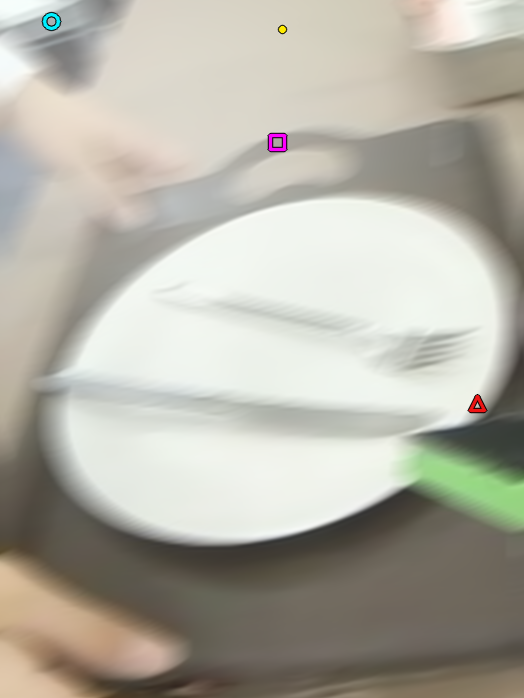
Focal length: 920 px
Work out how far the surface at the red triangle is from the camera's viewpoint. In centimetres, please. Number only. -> 42.7
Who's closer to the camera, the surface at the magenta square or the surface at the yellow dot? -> surface at the magenta square
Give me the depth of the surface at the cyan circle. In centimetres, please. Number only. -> 131.5
